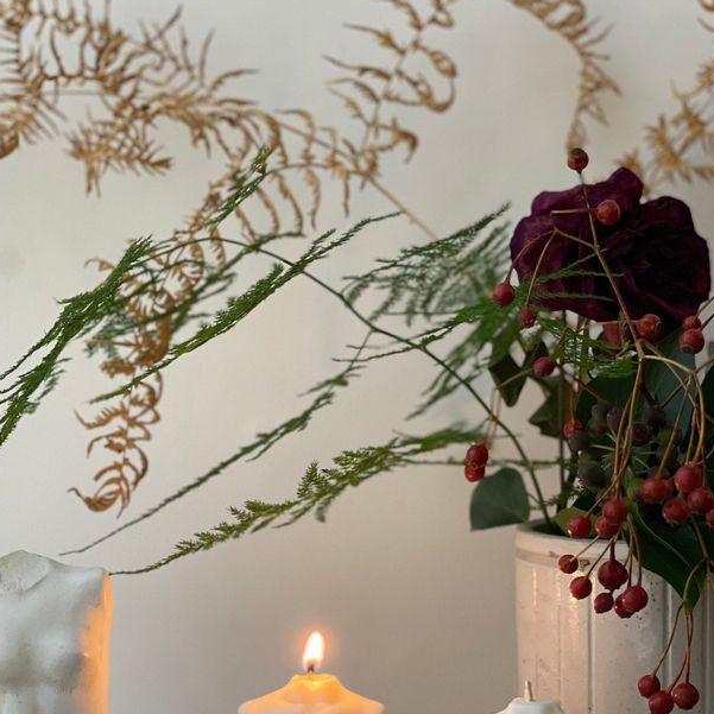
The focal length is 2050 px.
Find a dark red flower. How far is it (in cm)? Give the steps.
Pixel: (625, 246)
Endpoints: (513, 234), (708, 272)
Apparent size = sqrt((708 - 513)**2 + (272 - 234)**2) = 199 px
True size ~ 6.2 cm
Depth = focal length * true size / apparent size = 2050 * 6.2 / 199 = 63.9 cm
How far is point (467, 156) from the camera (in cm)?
77.8
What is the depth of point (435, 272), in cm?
75.0
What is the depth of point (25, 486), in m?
0.79
